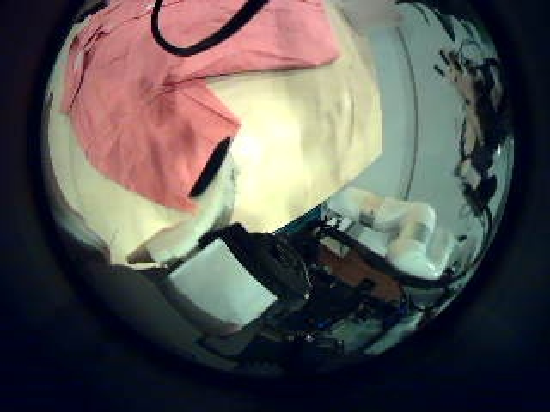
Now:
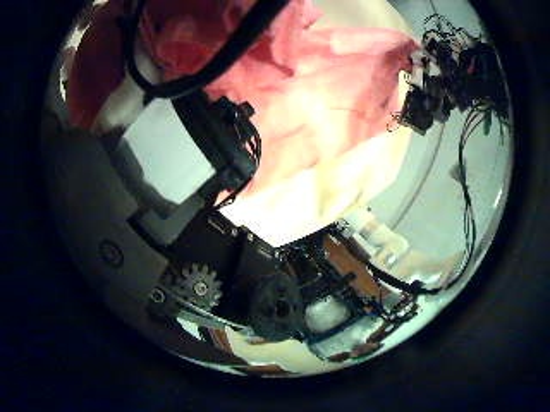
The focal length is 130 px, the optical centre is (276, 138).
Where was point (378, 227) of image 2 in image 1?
[382, 203]
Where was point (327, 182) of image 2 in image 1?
[262, 121]
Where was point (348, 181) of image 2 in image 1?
[303, 129]
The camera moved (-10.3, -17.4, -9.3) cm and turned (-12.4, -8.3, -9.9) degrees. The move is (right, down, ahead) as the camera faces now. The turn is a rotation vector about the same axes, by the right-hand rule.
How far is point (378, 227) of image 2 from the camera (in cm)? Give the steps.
Same point in image 1: (382, 203)
Lens distortion: too large to triangulate
Depth by eye ≈ 33.3 cm
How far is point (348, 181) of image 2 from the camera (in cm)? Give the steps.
Same point in image 1: (303, 129)
Lens distortion: too large to triangulate
Depth by eye ≈ 31.9 cm
